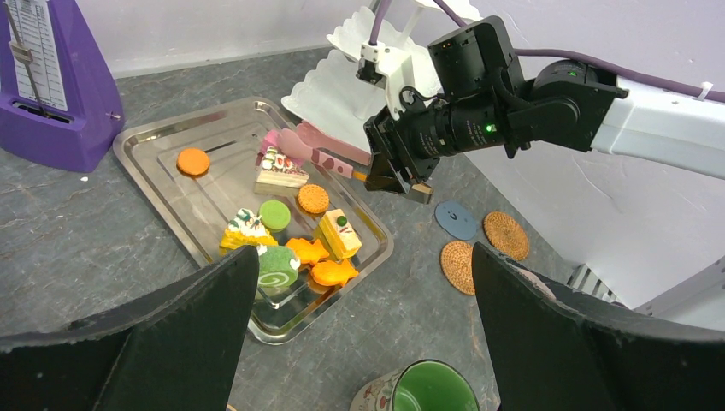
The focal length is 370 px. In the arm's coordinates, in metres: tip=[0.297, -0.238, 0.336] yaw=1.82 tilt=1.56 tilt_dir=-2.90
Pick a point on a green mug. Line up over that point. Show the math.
Green mug: pixel (427, 387)
Where the gripper would land: (243, 403)
Offset right in the image ≈ 0.190 m
Offset up in the image ≈ 0.020 m
Image right, in the arm's axes = (cos(yaw), sin(yaw)) = (cos(1.82), sin(1.82)) = (-0.247, 0.969)
Image up, in the arm's axes = (-sin(yaw), cos(yaw)) = (-0.969, -0.247)
Move = offset right × image right + offset up × image up = 0.190 × (-0.247, 0.969) + 0.020 × (-0.969, -0.247) = (-0.066, 0.179) m
New position = tip + move = (0.297, -0.238) + (-0.066, 0.179) = (0.231, -0.059) m
Length of the move = √((-0.066)² + 0.179²) = 0.191 m
Lined up before moving (within 0.02 m)? 0.191 ≥ 0.02, so no
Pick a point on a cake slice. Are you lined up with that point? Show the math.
Cake slice: pixel (280, 173)
Where the gripper would land: (243, 403)
Offset right in the image ≈ -0.010 m, after correcting for the viewing angle (in raw pixels, the point is right of the landing spot)
Offset up in the image ≈ 0.289 m
Image right, in the arm's axes = (cos(yaw), sin(yaw)) = (cos(1.82), sin(1.82)) = (-0.247, 0.969)
Image up, in the arm's axes = (-sin(yaw), cos(yaw)) = (-0.969, -0.247)
Move = offset right × image right + offset up × image up = -0.010 × (-0.247, 0.969) + 0.289 × (-0.969, -0.247) = (-0.278, -0.081) m
New position = tip + move = (0.297, -0.238) + (-0.278, -0.081) = (0.019, -0.319) m
Length of the move = √((-0.278)² + (-0.081)²) = 0.290 m
Lined up (within 0.02 m)? 0.290 ≥ 0.02, so no
